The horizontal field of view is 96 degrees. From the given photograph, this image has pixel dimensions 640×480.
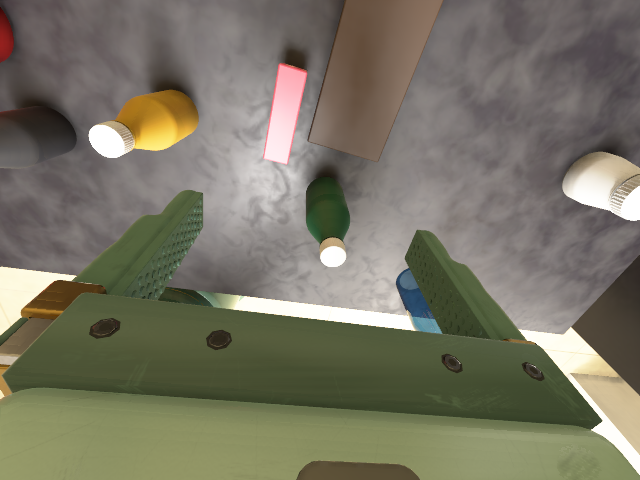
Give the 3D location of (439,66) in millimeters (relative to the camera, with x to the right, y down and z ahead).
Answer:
(141, -205, 340)

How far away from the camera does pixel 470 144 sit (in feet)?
1.279

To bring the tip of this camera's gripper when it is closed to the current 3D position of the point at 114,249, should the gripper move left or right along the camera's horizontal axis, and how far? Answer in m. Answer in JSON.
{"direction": "left", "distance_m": 0.061}

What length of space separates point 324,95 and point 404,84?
0.314 feet

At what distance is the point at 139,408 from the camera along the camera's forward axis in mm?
43

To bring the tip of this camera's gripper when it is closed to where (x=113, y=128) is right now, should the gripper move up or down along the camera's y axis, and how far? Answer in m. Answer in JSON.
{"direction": "up", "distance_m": 0.080}

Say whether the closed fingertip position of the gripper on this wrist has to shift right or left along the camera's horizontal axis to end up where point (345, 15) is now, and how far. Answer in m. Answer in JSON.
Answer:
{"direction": "right", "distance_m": 0.031}

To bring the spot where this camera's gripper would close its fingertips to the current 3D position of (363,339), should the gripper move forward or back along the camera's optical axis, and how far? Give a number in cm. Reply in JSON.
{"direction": "back", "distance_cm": 8.8}

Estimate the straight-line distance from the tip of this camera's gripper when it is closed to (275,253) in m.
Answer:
0.326

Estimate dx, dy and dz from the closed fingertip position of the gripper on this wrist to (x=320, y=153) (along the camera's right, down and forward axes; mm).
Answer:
(5, -110, 235)

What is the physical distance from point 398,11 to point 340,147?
0.152 m

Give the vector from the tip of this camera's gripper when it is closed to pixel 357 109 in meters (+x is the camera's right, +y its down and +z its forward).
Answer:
(0.050, -0.154, 0.201)

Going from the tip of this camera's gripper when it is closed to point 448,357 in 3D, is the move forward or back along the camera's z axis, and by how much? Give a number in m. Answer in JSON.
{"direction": "back", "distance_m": 0.088}

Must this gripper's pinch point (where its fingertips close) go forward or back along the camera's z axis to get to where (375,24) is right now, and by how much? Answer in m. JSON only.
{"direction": "forward", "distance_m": 0.157}

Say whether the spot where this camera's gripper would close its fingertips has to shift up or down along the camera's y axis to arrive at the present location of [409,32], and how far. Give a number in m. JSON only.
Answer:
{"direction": "up", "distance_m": 0.221}

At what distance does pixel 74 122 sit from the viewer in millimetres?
354

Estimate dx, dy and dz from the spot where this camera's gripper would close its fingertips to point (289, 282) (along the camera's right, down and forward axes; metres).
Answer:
(-0.049, 0.081, 0.350)

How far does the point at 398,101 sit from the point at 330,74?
0.290ft

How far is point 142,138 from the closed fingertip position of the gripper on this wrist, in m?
0.204

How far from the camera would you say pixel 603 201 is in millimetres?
372
